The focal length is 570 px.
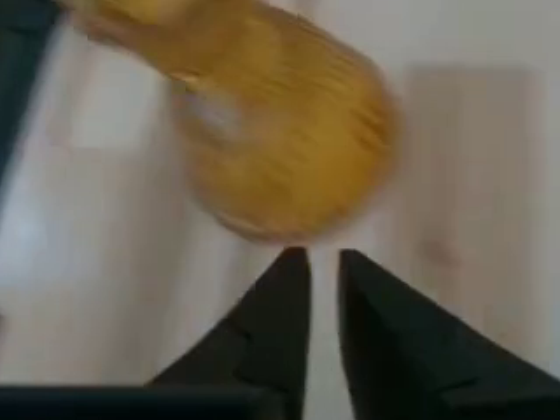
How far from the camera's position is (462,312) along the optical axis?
0.149 metres

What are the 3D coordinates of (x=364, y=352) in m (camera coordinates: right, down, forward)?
(0.013, 0.021, 0.087)

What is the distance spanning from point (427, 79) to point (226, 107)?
0.062m

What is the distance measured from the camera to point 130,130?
196 millimetres

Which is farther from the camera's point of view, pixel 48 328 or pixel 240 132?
pixel 48 328

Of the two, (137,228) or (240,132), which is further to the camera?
(137,228)

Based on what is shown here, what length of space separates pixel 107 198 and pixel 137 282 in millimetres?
32

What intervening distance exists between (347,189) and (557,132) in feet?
0.191

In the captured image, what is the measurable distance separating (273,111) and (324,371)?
0.232 ft

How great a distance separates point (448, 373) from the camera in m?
0.064

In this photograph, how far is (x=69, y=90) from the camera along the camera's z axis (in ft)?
0.684

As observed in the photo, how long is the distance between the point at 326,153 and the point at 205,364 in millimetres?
98

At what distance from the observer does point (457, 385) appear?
6.1 cm

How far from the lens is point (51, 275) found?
190 millimetres

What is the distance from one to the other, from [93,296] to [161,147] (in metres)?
0.053

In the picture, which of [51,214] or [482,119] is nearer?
[482,119]

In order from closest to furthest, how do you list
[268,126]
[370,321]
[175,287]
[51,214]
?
[370,321], [268,126], [175,287], [51,214]

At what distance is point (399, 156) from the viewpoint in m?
0.165

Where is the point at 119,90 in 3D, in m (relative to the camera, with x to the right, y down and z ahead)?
(-0.057, -0.043, 0.202)

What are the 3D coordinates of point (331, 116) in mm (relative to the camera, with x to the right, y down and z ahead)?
(14, -25, 154)

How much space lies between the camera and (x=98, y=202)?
7.56 inches

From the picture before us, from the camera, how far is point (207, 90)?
145 mm

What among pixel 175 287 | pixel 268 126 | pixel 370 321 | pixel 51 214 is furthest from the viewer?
pixel 51 214
